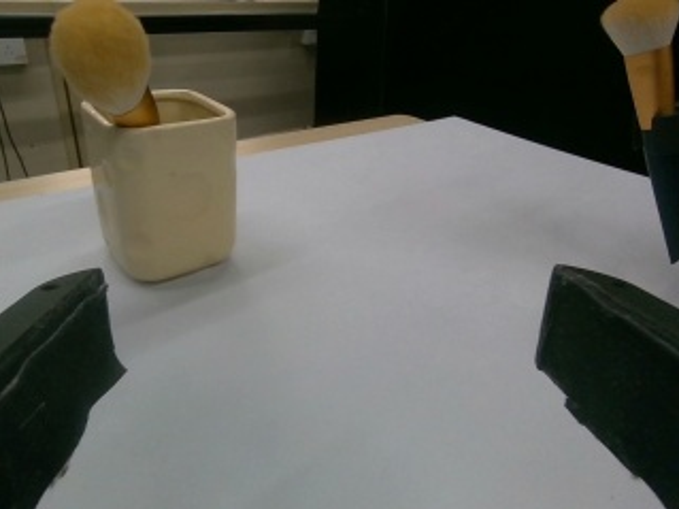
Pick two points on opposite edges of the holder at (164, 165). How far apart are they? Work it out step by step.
Real size: about 13.0 cm
Edge pixels: (155, 91), (183, 272)
Size in the image = sqrt((183 - 155)^2 + (272 - 91)^2) = 183 px
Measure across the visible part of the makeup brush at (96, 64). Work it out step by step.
Real size: about 4.3 cm
Edge pixels: (60, 70), (150, 57)
Size in the image = sqrt((150 - 60)^2 + (70 - 57)^2) = 91 px
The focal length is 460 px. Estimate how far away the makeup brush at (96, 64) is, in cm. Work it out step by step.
Depth = focal length * real size / size in the image = 460 * 4.3 / 91 = 21.7 cm
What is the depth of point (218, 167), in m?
0.29
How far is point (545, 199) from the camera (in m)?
0.48
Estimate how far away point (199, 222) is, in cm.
30.6
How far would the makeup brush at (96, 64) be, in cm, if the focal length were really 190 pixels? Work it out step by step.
Depth = focal length * real size / size in the image = 190 * 4.3 / 91 = 9.0 cm
